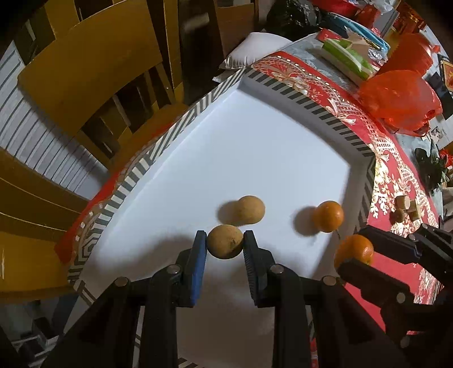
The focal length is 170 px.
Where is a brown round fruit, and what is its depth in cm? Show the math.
Location: (224, 238)
Edges: (224, 224), (224, 259)
Apparent span = 259 - 224 = 35 px
True span ≈ 2.3 cm
Depth = focal length * true span / apparent span = 170 * 2.3 / 35 = 11.2 cm
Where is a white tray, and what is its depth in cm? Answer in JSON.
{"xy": [266, 143], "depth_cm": 19.4}
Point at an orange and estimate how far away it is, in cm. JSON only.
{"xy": [328, 215], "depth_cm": 14.5}
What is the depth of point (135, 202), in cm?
15.8
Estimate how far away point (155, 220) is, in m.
0.156
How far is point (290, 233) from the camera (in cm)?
16.5
